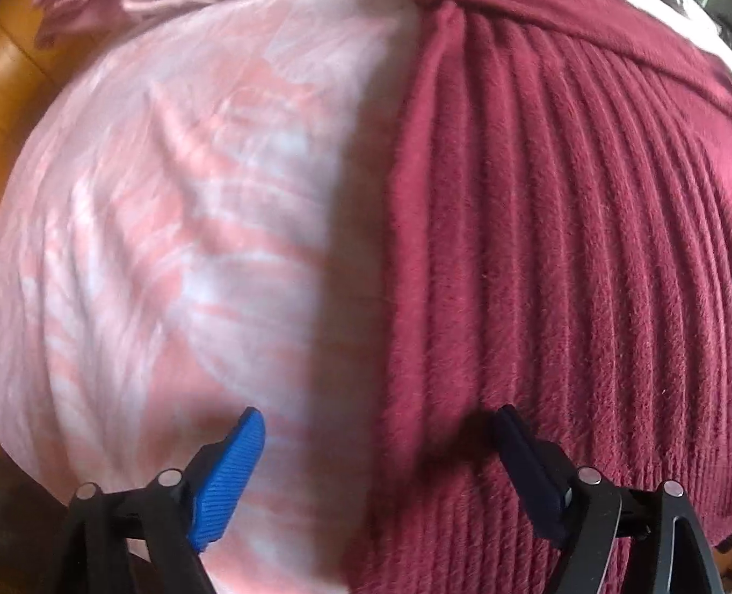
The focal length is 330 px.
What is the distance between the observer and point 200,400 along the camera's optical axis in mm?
128

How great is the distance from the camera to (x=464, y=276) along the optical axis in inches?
4.82

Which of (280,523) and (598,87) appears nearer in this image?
(280,523)

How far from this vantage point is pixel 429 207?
130mm

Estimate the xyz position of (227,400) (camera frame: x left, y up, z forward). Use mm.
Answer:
(59, -43, 127)

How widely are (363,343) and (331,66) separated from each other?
0.173m

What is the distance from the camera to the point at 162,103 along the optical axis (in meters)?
0.193

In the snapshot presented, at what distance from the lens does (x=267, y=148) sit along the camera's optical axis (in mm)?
160

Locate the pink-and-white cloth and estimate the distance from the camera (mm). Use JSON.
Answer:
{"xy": [164, 233], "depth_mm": 156}

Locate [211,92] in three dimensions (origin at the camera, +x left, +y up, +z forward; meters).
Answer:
(0.111, 0.148, 0.185)

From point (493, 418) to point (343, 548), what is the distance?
80 millimetres

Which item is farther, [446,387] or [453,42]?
[453,42]

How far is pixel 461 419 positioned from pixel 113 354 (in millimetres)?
175

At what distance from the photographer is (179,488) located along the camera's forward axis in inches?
2.47

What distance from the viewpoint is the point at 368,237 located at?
0.141 meters

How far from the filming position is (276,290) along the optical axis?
0.456ft

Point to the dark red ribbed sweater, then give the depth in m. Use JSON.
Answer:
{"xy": [567, 276], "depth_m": 0.116}

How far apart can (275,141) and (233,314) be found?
95mm

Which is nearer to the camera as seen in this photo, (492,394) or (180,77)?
(492,394)
